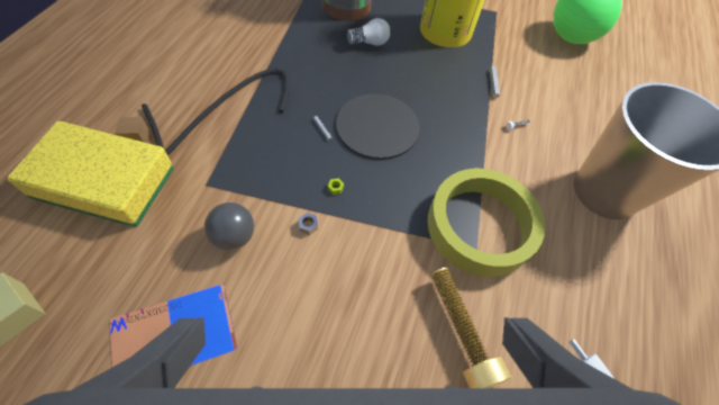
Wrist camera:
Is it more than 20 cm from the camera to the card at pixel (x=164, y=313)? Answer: Yes.
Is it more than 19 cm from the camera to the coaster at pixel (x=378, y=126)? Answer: Yes.
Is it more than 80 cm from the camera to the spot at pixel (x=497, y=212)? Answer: No.
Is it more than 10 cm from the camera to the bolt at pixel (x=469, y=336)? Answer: Yes.
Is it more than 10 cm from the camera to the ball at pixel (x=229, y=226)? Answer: Yes.
